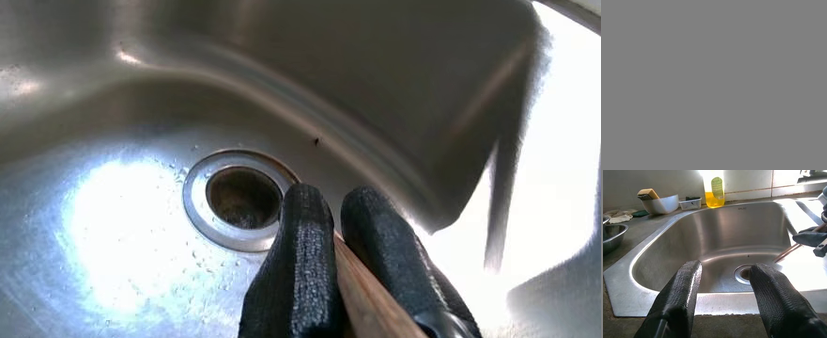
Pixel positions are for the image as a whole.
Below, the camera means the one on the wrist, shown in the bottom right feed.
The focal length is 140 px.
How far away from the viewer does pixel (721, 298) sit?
Around 13 cm.
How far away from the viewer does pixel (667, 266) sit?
Around 31 cm.
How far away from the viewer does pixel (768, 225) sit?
Around 52 cm.
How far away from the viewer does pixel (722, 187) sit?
Around 49 cm.
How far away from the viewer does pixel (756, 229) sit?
Around 54 cm.
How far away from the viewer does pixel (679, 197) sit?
Around 57 cm.
